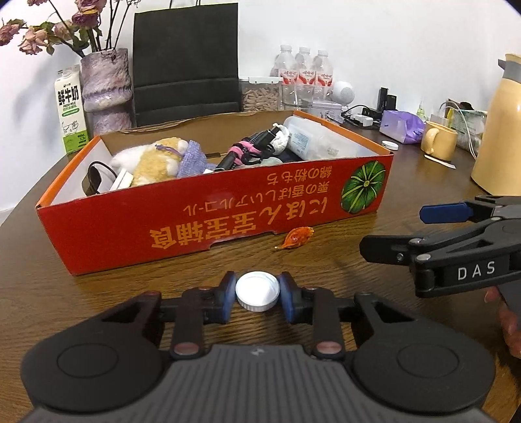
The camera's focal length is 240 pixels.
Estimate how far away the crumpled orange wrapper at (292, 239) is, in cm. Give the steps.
Real size ≈ 3.8 cm
Endpoints: (274, 248), (313, 229)
Size in the image = sqrt((313 - 274)^2 + (248 - 229)^2) = 43 px
Distance from the camera = focal length * real size / size in the image = 240 * 3.8 / 43 = 21.2 cm
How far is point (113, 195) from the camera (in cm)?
14.0
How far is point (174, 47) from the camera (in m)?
0.430
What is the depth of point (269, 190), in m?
0.185
